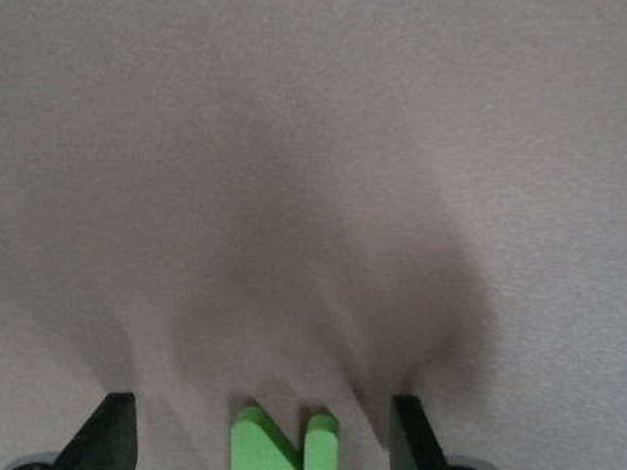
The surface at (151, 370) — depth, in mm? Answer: 161 mm
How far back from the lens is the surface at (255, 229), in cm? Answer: 14.8 cm
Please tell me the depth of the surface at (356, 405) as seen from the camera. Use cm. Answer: 15.5 cm
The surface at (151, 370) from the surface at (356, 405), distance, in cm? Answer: 6.0 cm
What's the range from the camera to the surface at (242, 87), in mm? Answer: 140 mm
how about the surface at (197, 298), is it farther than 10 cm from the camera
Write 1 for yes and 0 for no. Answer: 1
